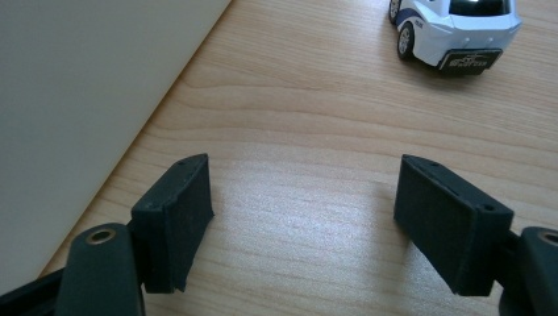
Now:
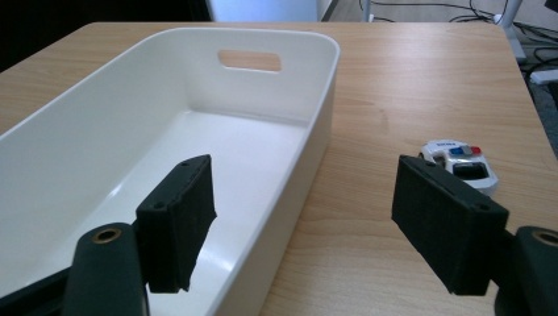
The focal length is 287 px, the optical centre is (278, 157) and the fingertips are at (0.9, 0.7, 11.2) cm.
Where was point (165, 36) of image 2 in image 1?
out of view
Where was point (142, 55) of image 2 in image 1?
out of view
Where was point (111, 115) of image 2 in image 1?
out of view
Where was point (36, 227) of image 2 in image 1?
out of view
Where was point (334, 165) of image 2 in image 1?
[257, 8]
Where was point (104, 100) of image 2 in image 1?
out of view
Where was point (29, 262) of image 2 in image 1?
out of view
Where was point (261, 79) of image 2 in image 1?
out of view
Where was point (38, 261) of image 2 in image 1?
out of view
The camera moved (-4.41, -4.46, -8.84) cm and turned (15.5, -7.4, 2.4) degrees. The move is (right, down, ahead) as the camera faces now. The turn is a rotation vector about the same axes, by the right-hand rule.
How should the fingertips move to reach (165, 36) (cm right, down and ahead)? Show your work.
In image 1: out of view, so can't triangulate
Estimated depth ≈ 29.5 cm
Right of the camera ≈ -11.7 cm
Down from the camera ≈ -12.6 cm
From the fingertips = (right, down, depth) − fingertips = (-11.7, -12.6, 29.5) − (0.9, 0.7, 11.2) = (-12.6, -13.3, 18.3) cm
Between the fingers? no
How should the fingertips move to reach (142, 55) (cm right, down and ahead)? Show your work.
In image 1: out of view, so can't triangulate
Estimated depth ≈ 28.5 cm
Right of the camera = (x − centre x) × depth ÷ focal length = (142 − 278) × 28.5 ÷ 287 = -13.5 cm
Down from the camera = (y − centre y) × depth ÷ focal length = (55 − 157) × 28.5 ÷ 287 = -10.1 cm
From the fingertips = (right, down, depth) − fingertips = (-13.5, -10.1, 28.5) − (0.9, 0.7, 11.2) = (-14.4, -10.8, 17.3) cm
Between the fingers? no
